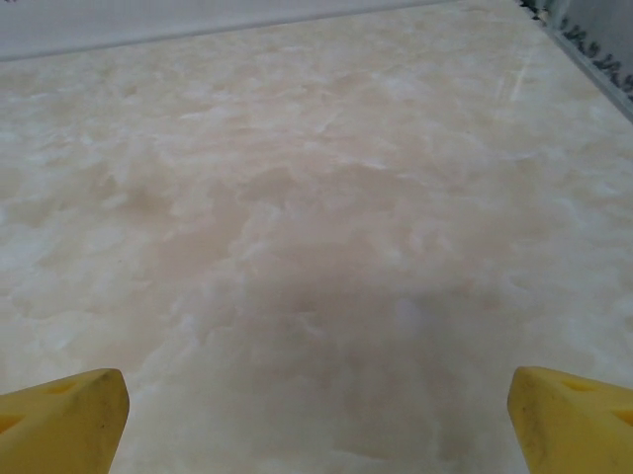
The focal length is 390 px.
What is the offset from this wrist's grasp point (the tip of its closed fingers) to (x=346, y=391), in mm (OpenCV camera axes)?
(13, 33, 84)

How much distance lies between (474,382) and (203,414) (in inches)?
4.88

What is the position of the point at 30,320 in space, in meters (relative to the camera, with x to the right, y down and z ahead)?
(-0.157, 0.043, 0.210)

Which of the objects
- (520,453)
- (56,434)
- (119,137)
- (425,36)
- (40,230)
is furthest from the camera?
(425,36)

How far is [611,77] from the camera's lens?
0.361 meters

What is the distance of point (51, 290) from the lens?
0.221 meters

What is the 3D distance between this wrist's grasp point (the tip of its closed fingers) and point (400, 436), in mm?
93

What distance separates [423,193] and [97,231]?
8.16 inches

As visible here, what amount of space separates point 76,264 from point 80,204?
0.165ft

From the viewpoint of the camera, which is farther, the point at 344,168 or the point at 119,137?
the point at 119,137

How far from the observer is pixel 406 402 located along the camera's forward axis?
0.172 m

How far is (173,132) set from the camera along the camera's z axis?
0.975 ft

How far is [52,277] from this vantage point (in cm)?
22.6

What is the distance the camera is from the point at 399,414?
17.0cm

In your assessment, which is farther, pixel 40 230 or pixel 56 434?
pixel 40 230

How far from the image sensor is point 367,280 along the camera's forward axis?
21.0cm

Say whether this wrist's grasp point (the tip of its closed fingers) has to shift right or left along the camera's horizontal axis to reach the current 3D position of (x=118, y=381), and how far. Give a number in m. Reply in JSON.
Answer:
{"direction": "left", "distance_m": 0.047}

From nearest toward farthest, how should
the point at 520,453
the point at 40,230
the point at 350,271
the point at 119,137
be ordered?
1. the point at 520,453
2. the point at 350,271
3. the point at 40,230
4. the point at 119,137

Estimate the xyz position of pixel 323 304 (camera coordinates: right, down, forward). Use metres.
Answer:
(0.004, 0.033, 0.204)

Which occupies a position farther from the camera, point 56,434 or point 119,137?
point 119,137

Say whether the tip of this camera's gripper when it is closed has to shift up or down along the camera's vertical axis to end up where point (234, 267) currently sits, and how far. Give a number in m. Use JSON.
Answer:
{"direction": "up", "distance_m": 0.021}

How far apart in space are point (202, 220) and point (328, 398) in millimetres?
132

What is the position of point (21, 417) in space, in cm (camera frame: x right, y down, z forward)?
(-5.3, 3.2, 7.0)

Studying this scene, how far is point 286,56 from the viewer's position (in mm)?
350

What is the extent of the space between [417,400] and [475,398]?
2.5 centimetres

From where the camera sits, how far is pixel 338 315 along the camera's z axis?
19.9cm

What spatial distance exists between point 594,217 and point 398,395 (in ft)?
0.517
